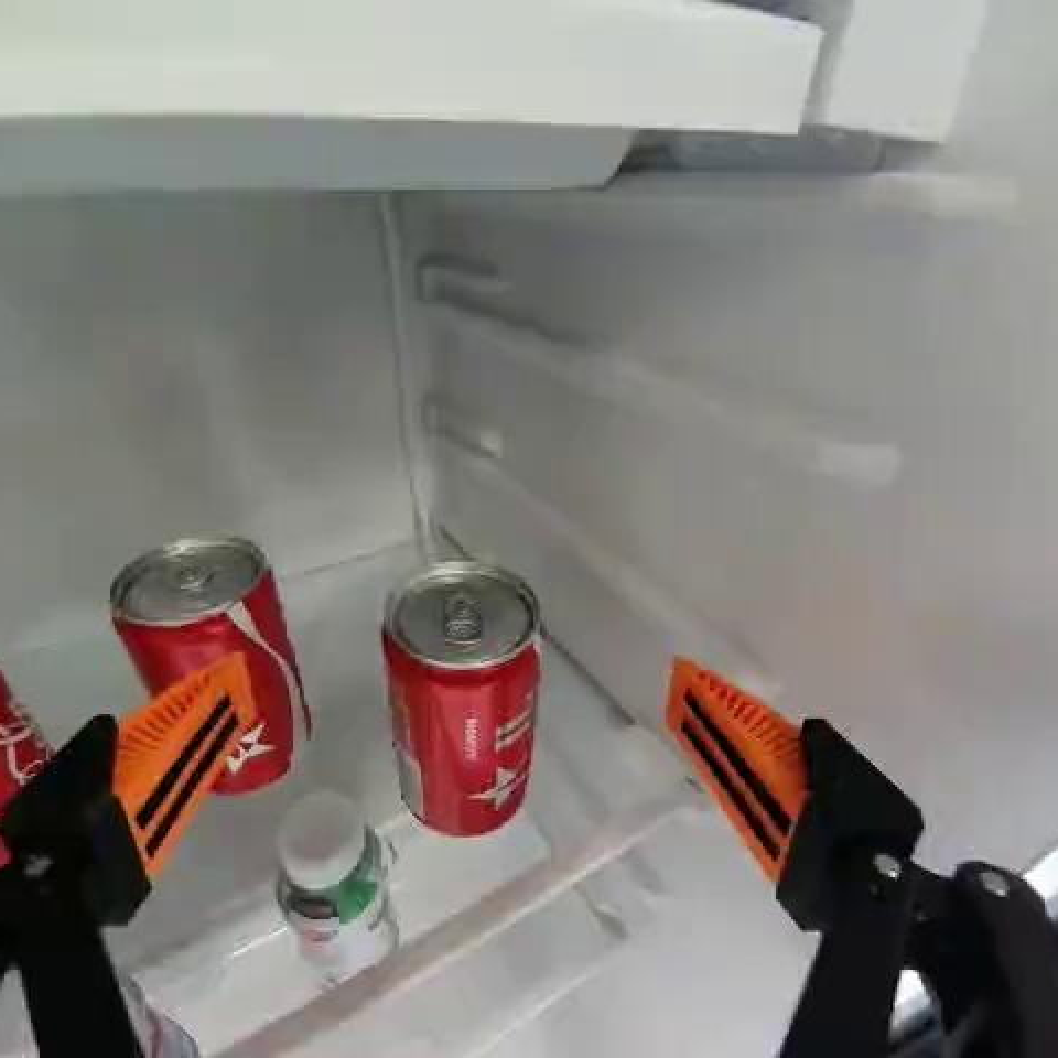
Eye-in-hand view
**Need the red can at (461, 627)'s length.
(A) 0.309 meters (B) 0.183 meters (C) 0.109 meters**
C

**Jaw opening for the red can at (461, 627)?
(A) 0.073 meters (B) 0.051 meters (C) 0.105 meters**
B

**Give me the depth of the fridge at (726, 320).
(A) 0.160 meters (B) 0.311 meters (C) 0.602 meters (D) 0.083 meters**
A

